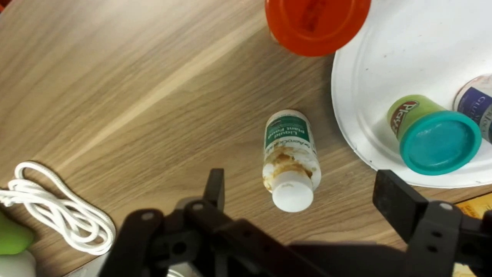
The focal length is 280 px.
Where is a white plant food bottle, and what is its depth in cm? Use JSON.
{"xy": [291, 164], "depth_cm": 19.2}
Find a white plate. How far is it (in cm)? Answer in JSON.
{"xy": [417, 51], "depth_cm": 22.1}
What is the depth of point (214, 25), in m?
0.225
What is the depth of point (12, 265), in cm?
35.9
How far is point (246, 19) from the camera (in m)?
0.221
